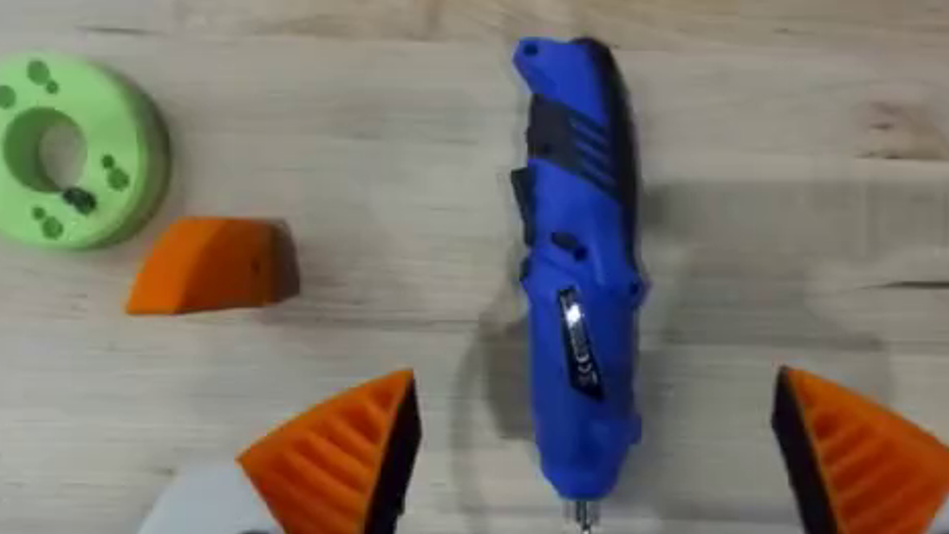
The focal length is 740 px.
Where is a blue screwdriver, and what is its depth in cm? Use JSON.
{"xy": [579, 178], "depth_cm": 31.6}
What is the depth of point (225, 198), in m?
0.356
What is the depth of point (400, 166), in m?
0.354
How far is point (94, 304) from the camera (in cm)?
36.3
